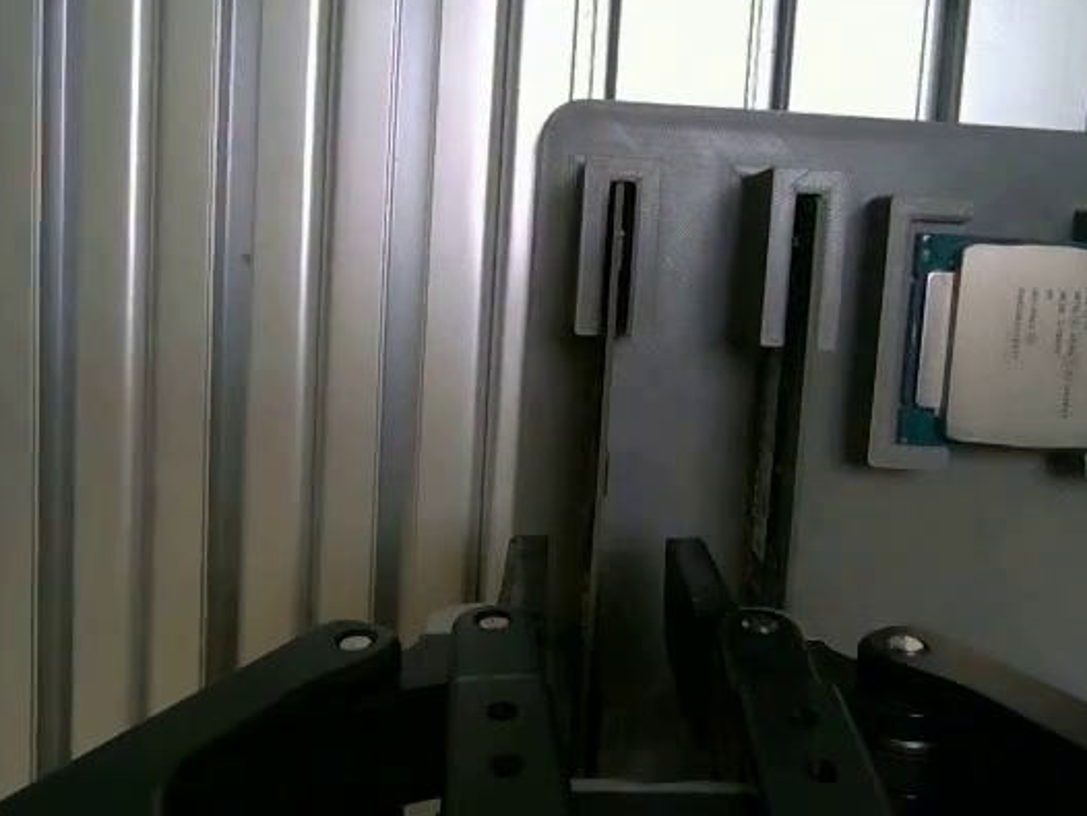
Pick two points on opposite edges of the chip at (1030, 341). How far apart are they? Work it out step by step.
Actual size ≈ 4.2 cm
Edge pixels: (1024, 447), (1037, 245)
Size in pixels = √((1037 − 1024)² + (447 − 245)²) = 202 px
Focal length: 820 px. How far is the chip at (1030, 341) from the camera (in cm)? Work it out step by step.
Depth = focal length × actual size ÷ size in pixels = 820 × 4.2 ÷ 202 = 17.0 cm
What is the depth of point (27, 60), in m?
0.183
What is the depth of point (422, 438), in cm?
18.9
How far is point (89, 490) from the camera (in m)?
0.190
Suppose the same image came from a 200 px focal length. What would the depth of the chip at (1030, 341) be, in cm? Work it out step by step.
Depth = focal length × actual size ÷ size in pixels = 200 × 4.2 ÷ 202 = 4.2 cm
